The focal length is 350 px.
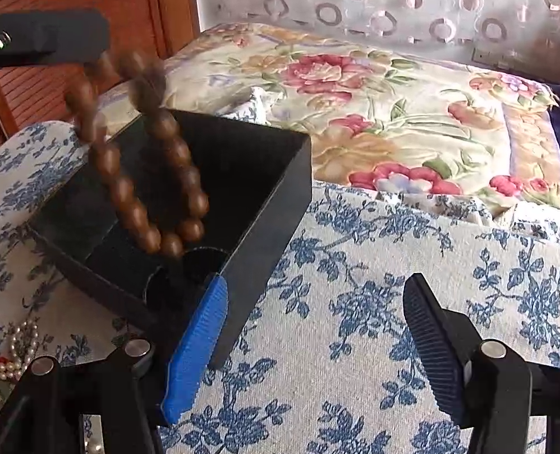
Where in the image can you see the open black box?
(272,175)

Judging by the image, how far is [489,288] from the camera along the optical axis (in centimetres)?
17.5

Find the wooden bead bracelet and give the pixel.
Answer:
(138, 175)

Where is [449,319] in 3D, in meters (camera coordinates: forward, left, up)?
(0.086, -0.046, -0.027)

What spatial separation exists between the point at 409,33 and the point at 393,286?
6.164 feet

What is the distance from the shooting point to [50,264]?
21.2 centimetres

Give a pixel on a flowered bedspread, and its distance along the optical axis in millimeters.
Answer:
(402, 108), 832 millimeters

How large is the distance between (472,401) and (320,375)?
103 millimetres

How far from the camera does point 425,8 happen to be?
4.713ft

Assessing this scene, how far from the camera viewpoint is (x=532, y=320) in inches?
6.11

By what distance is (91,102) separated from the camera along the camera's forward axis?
0.105 m

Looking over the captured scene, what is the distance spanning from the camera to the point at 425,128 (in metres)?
0.762

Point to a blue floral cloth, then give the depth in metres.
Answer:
(373, 377), 0.153 metres

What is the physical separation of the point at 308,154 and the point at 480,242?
12.4cm

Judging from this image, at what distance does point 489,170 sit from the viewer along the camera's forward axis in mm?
638

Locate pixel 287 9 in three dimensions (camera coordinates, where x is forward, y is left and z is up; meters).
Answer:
(1.746, -0.015, 1.274)

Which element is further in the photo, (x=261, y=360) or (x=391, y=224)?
(x=391, y=224)

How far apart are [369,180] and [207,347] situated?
1.918 ft

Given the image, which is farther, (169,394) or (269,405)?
(269,405)

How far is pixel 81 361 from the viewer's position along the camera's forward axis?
0.165 meters

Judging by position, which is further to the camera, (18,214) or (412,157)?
(412,157)
